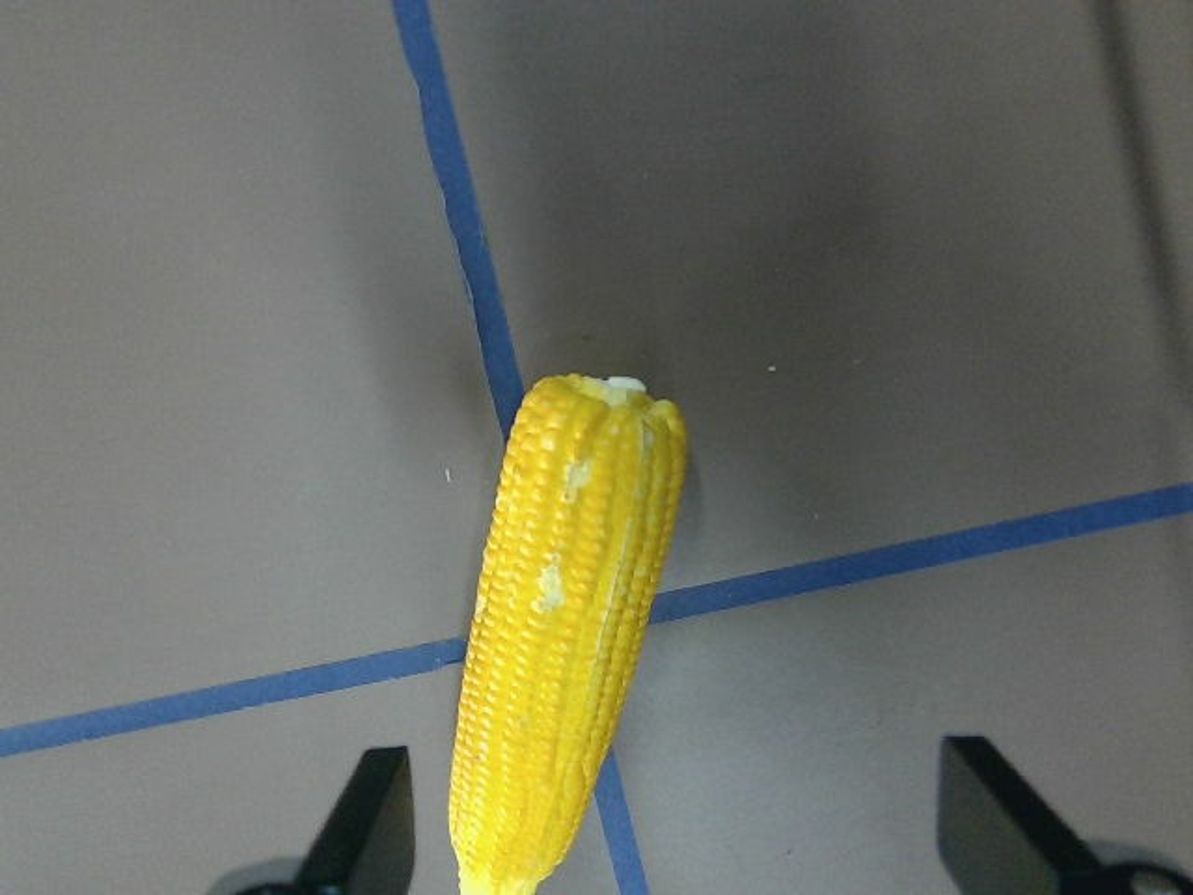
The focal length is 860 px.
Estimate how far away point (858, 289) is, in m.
0.262
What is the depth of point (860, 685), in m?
0.288
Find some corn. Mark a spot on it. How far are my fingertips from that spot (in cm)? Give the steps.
Where the fingertips would meet: at (668, 761), depth ≈ 16.0 cm
Corn: at (593, 465), depth ≈ 22.6 cm
Forward = object depth - fingertip depth = 22.6 - 16.0 = 6.6 cm
Right of the fingertips ≈ -1.4 cm
Down from the fingertips ≈ -5.4 cm
Straight-line distance = sqrt(forward^2 + right^2 + down^2) = sqrt(6.6^2 + (-1.4)^2 + (-5.4)^2) = 8.6 cm
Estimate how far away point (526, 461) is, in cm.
23.2
